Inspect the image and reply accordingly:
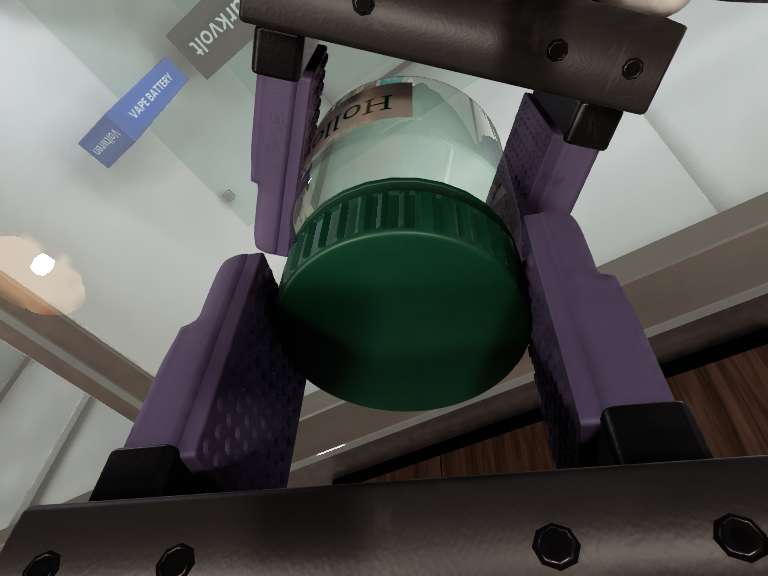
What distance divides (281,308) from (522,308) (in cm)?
5.1

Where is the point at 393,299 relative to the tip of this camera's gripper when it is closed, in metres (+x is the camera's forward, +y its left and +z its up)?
(-0.017, 0.003, 0.000)

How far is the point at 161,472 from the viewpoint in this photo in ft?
0.267

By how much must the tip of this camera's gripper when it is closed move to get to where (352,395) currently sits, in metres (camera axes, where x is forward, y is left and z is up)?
(0.005, 0.012, -0.025)

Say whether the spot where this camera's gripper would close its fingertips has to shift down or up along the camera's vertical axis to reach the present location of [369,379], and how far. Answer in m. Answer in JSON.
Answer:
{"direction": "down", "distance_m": 0.020}

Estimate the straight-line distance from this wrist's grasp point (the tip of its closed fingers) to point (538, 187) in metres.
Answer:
0.049

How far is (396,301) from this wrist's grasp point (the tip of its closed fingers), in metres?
0.017

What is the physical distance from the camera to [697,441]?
0.068 metres

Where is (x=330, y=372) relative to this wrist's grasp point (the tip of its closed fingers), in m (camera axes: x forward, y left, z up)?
(-0.001, 0.017, -0.018)

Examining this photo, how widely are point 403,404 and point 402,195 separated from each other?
55 mm

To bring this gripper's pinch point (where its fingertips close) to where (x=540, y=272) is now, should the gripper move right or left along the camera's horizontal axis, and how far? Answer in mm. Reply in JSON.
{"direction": "right", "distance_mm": 24}

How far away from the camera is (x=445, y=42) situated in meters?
0.120

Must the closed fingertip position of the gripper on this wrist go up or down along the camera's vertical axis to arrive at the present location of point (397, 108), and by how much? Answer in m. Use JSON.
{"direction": "up", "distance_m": 0.047}

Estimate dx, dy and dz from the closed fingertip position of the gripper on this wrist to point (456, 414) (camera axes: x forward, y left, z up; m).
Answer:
(1.946, -0.270, -0.477)

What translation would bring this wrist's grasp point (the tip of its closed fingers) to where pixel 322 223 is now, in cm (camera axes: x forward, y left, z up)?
(-1.7, 1.7, 1.5)

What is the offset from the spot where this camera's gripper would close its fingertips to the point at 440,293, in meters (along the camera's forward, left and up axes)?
(-0.018, -0.007, 0.001)

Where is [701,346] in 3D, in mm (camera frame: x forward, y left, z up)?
(1788, -1034, -191)

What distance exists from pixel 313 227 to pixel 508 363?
2.12 inches

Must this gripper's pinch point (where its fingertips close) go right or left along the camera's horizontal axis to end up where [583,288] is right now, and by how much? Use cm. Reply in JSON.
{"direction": "right", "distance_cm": 2.9}

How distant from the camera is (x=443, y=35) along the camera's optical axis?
0.119 meters
